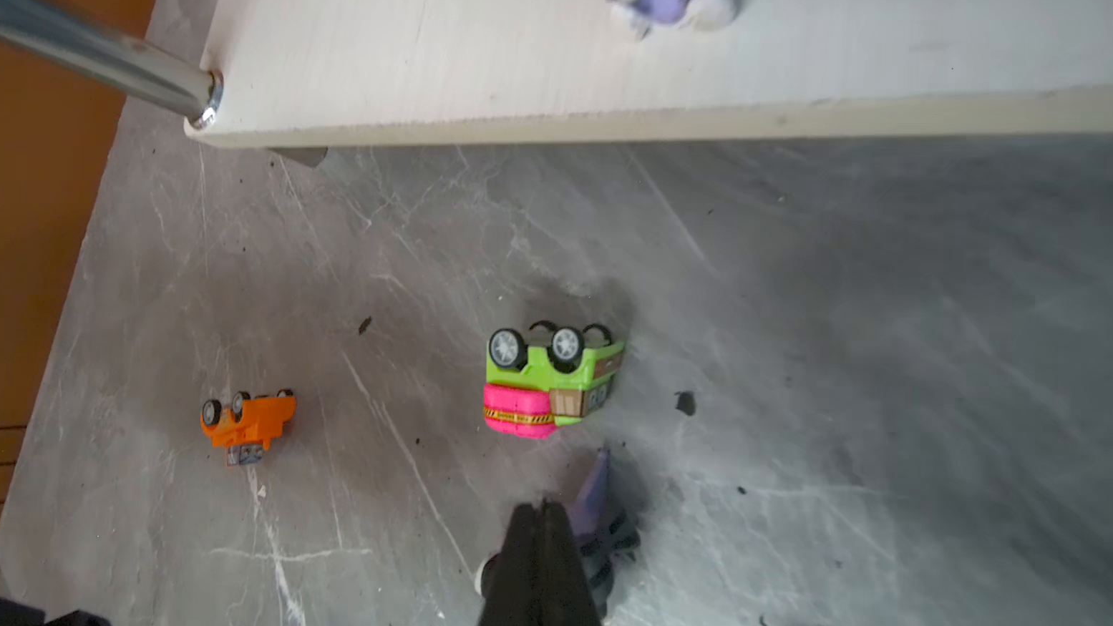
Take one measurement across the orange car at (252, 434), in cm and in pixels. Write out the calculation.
Actual size: about 3.9 cm
Opposite edges: (244, 392), (258, 461)
Size in the image = sqrt((258 - 244)^2 + (461 - 392)^2) = 70 px
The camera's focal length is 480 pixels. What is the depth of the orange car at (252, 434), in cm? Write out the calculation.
Distance from the camera = focal length * actual size / size in the image = 480 * 3.9 / 70 = 26.7 cm
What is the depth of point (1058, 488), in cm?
11.6
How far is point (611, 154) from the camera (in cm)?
19.7
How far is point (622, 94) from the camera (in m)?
0.124
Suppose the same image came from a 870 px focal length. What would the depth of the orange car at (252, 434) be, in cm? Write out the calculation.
Distance from the camera = focal length * actual size / size in the image = 870 * 3.9 / 70 = 48.5 cm
